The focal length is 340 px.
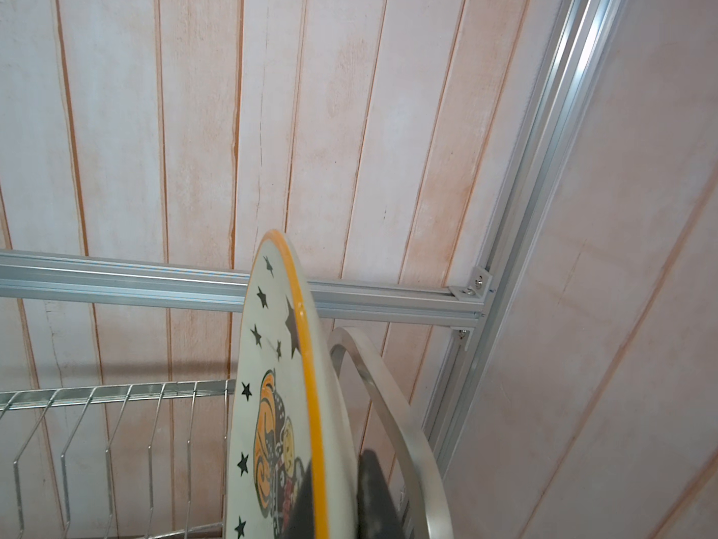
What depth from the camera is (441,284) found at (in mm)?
404

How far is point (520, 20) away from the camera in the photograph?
0.32 metres

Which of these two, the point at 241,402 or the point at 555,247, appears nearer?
the point at 241,402

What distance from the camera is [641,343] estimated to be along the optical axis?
0.862 feet

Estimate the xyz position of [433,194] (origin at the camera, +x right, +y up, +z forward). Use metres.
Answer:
(0.076, 0.073, 0.363)

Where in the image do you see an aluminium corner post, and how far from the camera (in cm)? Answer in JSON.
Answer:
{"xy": [525, 198], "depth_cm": 34.4}

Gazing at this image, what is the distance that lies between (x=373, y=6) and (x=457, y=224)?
0.21 metres

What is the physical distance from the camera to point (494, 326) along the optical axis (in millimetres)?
389

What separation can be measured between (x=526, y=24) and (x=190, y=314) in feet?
1.38

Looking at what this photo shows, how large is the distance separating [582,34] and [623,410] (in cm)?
28.9

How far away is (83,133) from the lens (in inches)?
11.34

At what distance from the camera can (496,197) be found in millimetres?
374

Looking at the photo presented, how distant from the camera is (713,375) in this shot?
0.22 m

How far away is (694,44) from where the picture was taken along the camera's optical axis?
24.7 centimetres

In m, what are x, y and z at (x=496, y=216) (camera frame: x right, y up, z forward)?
(0.144, 0.052, 0.371)

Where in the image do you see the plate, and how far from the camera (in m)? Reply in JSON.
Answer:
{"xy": [266, 399], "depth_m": 0.155}

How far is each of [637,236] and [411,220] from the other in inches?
7.32

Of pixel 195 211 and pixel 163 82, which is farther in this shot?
pixel 195 211
